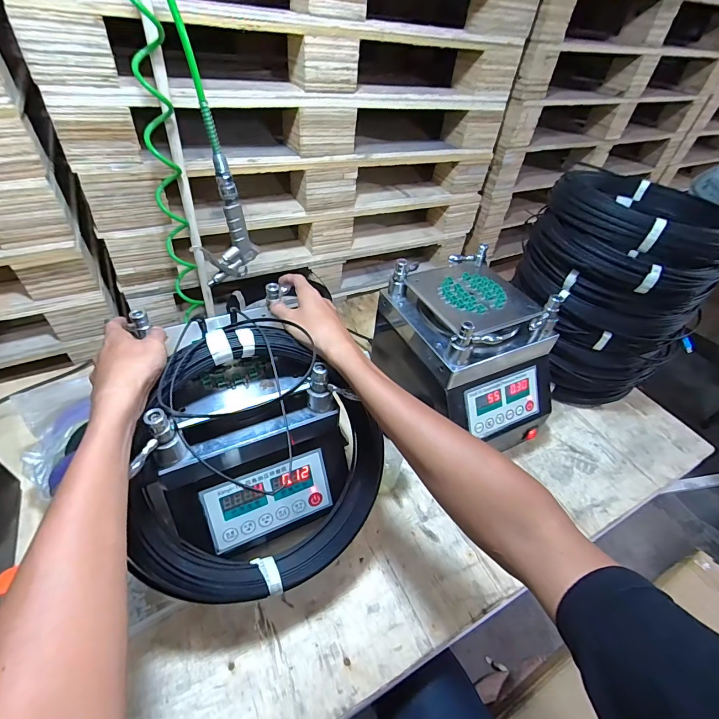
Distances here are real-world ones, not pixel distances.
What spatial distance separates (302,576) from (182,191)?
0.693 m

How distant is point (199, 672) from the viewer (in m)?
0.464

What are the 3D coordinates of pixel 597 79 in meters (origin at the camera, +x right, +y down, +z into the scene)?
(0.752, -0.883, 1.185)

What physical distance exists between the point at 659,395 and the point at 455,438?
221.6cm

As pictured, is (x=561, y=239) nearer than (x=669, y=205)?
Yes

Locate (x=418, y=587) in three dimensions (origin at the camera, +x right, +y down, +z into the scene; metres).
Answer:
(0.087, 0.334, 0.550)

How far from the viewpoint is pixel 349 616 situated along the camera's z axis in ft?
1.700

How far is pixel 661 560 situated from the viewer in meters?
1.424

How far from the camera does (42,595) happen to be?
0.725ft

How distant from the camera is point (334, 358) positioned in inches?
15.93

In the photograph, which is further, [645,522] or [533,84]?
[645,522]

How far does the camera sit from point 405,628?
1.691ft

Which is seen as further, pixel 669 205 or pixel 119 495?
pixel 669 205

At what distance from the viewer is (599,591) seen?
248mm

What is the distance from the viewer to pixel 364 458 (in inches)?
19.46

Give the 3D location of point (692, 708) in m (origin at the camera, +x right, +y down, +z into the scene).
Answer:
(0.171, 0.180, 0.194)

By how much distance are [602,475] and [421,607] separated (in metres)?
0.434

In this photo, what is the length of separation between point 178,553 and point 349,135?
0.867m

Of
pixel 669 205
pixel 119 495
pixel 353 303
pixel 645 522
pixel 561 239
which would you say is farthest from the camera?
pixel 645 522

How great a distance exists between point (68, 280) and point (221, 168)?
53.4 centimetres

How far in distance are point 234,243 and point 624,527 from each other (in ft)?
5.755

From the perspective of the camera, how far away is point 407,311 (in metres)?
0.629

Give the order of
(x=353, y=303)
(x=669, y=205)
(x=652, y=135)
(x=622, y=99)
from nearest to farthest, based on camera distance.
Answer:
(x=669, y=205) < (x=353, y=303) < (x=622, y=99) < (x=652, y=135)
